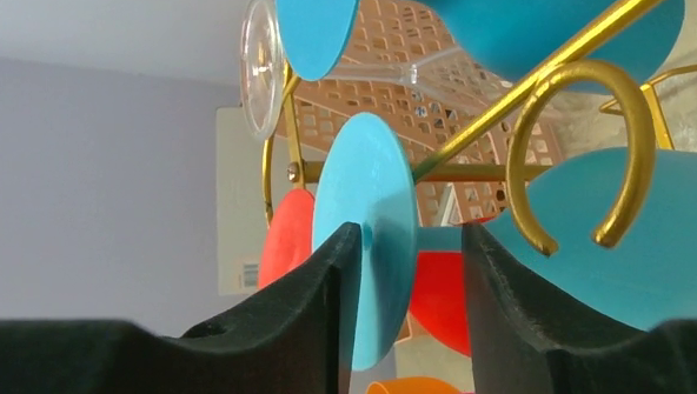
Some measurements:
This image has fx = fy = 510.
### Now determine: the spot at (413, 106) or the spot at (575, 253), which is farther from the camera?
The spot at (413, 106).

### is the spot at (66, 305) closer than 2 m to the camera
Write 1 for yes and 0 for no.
1

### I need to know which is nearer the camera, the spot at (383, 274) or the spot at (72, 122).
The spot at (383, 274).

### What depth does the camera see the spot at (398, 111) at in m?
0.570 m.

